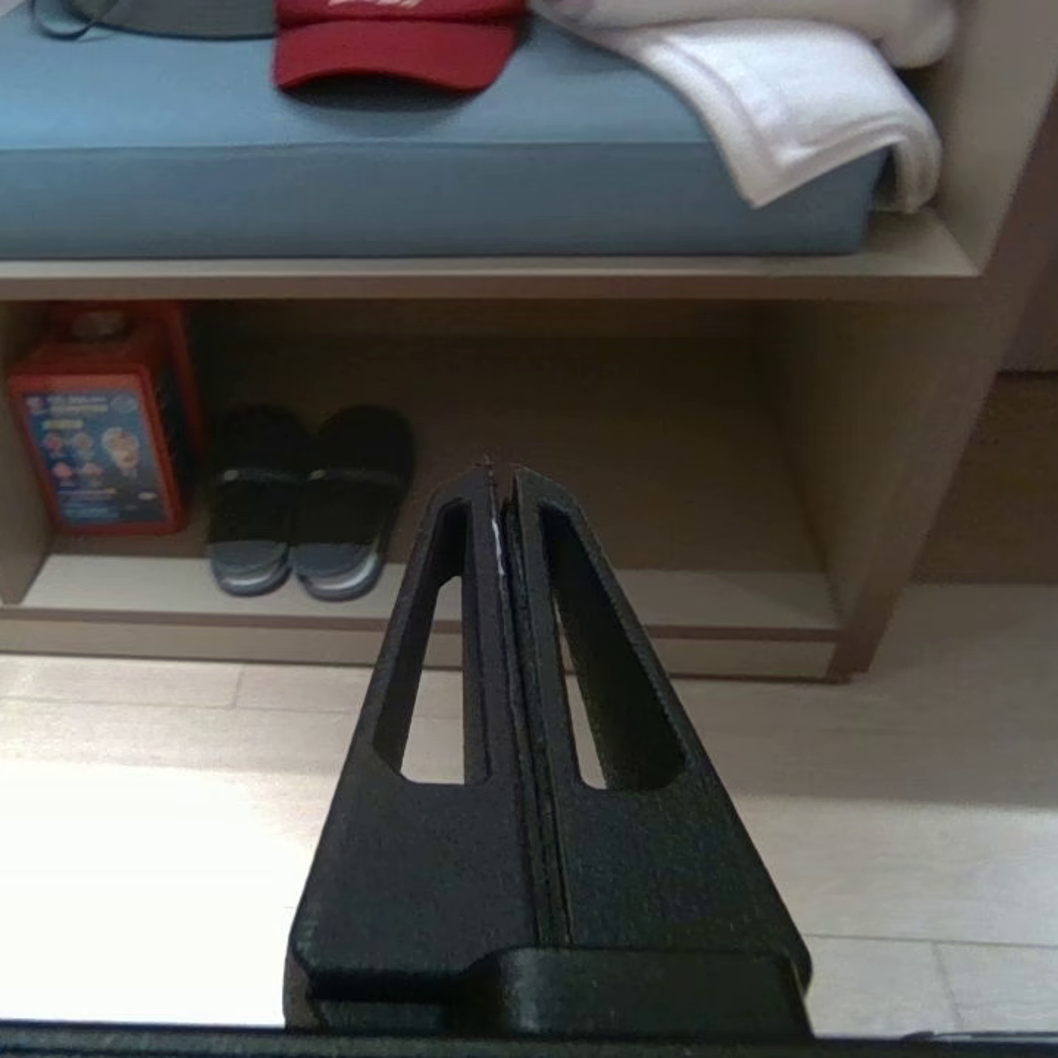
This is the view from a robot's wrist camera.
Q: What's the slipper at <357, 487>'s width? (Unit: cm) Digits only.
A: 10.1
